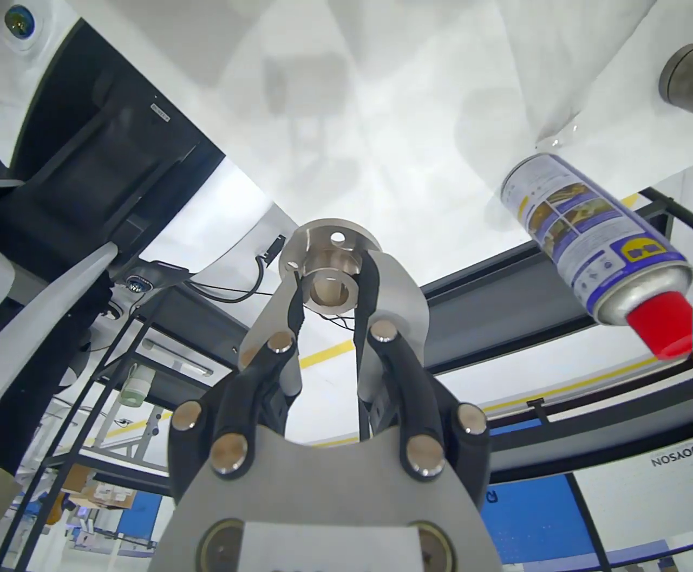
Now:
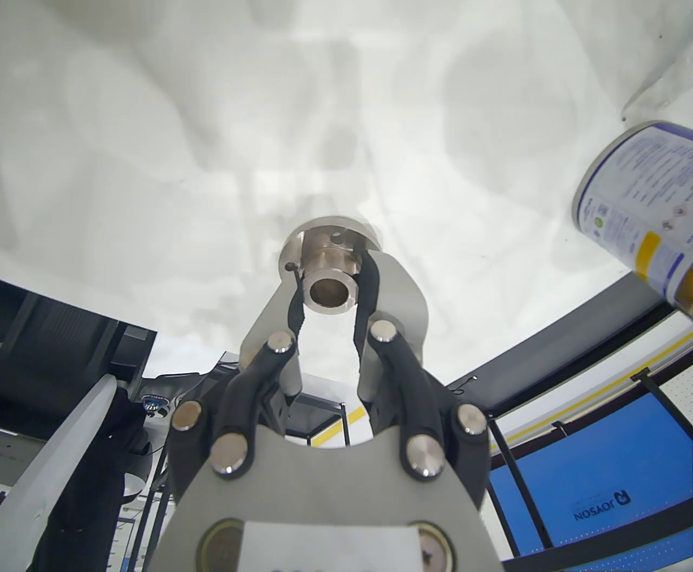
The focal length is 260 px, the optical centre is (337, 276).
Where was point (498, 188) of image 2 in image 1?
[471, 161]
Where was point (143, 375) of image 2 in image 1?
[140, 255]
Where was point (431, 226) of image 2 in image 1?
[434, 169]
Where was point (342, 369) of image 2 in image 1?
hidden
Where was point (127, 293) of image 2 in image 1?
[257, 148]
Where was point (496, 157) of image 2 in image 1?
[474, 144]
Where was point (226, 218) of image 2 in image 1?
[340, 125]
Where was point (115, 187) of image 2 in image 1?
[297, 85]
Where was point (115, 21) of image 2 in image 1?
[347, 15]
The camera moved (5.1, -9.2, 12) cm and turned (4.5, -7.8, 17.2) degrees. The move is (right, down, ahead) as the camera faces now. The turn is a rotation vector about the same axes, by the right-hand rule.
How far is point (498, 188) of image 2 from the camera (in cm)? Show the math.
In image 1: (471, 161)
Lens distortion: too large to triangulate
Estimated depth ~ 12.2 cm
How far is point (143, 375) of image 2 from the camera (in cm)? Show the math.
In image 1: (140, 255)
Lens distortion: small
Corrected for the turn = (140, 255) rotated by (-4.5, 7.8, -17.2) degrees = (195, 325)
Disparity in x = 195 - 143 = 52 px
Pixels from centre = 195 - 337 = -142 px
Depth = (focal length * move right - pixels from centre * move ahead) / disparity = (260 * 5.1 - (-142) * 12) / 52 = (1326 - (-1704)) / 52 = 3030 / 52 = 58.3 cm
